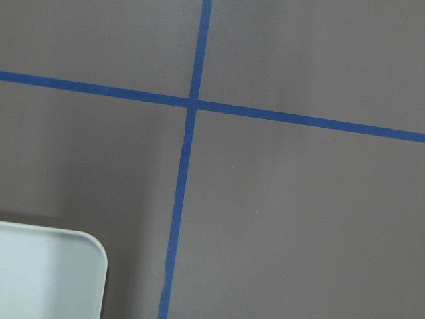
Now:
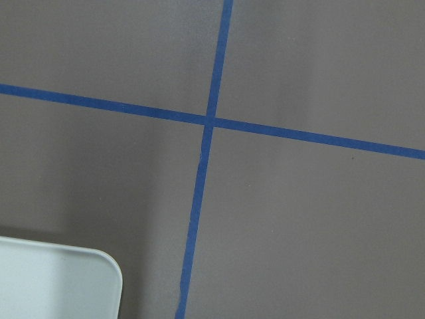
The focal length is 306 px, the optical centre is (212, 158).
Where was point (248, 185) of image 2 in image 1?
[232, 167]
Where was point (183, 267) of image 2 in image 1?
[168, 249]
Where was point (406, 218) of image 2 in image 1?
[391, 199]
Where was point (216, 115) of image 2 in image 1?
[199, 98]
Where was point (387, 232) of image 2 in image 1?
[372, 213]
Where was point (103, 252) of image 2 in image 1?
[87, 234]
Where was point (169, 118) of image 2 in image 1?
[152, 101]
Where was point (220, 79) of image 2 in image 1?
[202, 62]
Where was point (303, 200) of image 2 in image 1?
[287, 181]
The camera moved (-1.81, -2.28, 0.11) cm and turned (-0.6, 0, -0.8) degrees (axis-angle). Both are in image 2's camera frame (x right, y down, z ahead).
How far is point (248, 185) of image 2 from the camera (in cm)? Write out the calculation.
Match in image 1: (232, 167)
Lens distortion: small
Corrected for the turn = (232, 167) rotated by (0.6, 0, 0.8) degrees = (232, 164)
Disparity in y = 164 - 185 = -21 px
Pixels from centre = 164 - 158 = 6 px
Depth = (focal length · move down - pixels from centre · move ahead) / disparity = (306 · (-2.28) - 6 · 0.11) / (-21) = (-697.68 - 0.66) / (-21) = -698.34 / (-21) = 33.3 cm
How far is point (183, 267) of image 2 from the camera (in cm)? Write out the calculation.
Match in image 1: (168, 249)
Lens distortion: small
Corrected for the turn = (168, 249) rotated by (0.6, 0, 0.8) degrees = (167, 245)
Disparity in y = 245 - 267 = -22 px
Pixels from centre = 245 - 158 = 87 px
Depth = (focal length · move down - pixels from centre · move ahead) / disparity = (306 · (-2.28) - 87 · 0.11) / (-22) = (-697.68 - 9.57) / (-22) = -707.25 / (-22) = 32.1 cm
